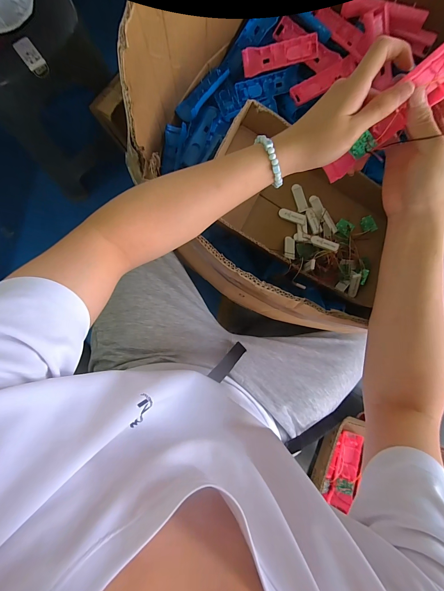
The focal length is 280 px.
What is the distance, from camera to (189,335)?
0.513 m

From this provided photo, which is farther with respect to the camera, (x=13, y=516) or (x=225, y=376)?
(x=225, y=376)

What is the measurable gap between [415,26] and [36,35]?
2.562 ft

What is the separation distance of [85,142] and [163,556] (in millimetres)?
1017

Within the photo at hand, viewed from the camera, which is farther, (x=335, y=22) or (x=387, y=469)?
(x=335, y=22)

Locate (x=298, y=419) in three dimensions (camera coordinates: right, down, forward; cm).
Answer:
(14.1, 22.8, 50.8)

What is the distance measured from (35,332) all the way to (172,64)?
0.548 meters

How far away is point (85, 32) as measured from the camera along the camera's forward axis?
0.654 m

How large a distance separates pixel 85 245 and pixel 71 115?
742mm

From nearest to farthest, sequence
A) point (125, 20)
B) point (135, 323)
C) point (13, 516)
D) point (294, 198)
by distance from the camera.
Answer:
point (13, 516)
point (125, 20)
point (135, 323)
point (294, 198)

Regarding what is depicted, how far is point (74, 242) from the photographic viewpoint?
0.272m

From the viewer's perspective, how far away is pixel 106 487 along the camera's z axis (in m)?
0.159

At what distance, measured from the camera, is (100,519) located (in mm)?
141

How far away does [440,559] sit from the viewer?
19.5cm

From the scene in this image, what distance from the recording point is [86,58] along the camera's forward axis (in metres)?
0.686

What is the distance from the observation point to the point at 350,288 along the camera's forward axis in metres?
0.609

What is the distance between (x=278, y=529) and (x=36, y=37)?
949mm

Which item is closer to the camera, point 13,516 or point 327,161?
point 13,516

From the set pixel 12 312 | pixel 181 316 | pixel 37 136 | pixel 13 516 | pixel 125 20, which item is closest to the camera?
pixel 13 516

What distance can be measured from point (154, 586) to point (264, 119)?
0.606 m

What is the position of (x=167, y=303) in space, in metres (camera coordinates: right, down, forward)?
(-0.104, 0.014, 0.527)

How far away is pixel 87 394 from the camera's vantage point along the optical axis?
19.9 cm

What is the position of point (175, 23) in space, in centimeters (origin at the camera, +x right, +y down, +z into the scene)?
(-7.6, -44.8, 45.5)
